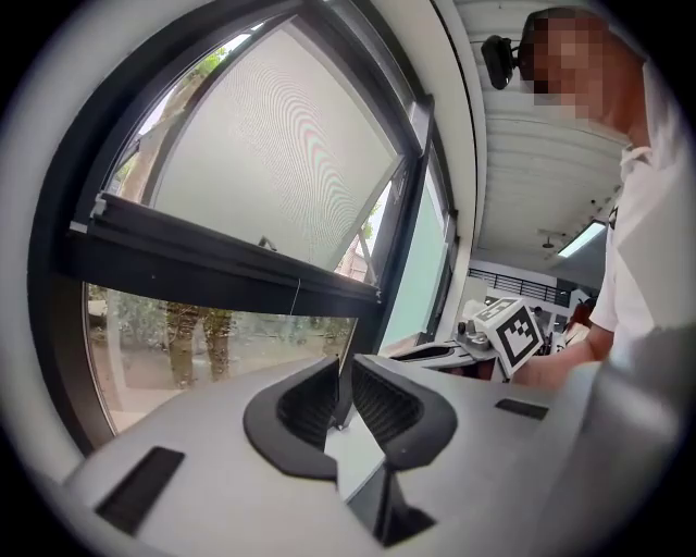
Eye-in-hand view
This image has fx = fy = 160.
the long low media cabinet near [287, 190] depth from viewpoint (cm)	not visible
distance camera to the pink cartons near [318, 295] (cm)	not in this picture
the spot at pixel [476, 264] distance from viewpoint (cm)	418
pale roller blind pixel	[272, 143]
